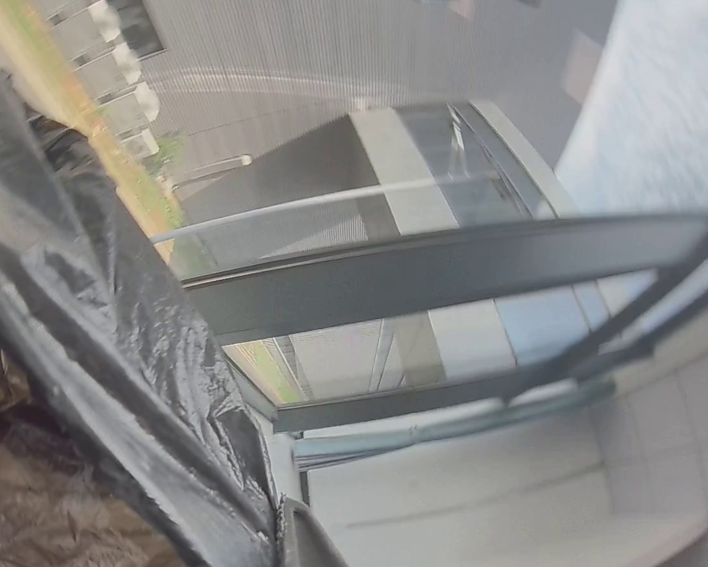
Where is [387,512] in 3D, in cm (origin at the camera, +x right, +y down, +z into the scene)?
(35.9, 178.4, 232.0)

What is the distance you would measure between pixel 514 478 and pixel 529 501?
0.776 ft

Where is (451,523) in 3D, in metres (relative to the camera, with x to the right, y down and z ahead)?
(0.876, 1.819, 2.253)

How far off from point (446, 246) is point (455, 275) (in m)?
0.070

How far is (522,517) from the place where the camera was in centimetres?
225.5

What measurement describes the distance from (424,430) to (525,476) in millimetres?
1016

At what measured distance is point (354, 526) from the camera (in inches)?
88.91

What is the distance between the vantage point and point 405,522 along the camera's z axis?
7.460 feet

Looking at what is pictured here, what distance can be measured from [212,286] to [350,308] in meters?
0.327

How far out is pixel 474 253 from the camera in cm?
78.8

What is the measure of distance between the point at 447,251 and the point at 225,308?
520mm

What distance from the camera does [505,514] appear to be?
2277 mm

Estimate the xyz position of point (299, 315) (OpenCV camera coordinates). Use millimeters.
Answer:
(-114, 67, 697)

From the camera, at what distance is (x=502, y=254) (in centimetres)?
79.4

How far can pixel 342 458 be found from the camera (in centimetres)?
237.1

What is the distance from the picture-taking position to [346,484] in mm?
2442

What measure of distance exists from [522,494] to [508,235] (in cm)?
258.7

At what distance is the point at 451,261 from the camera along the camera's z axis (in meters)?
0.776
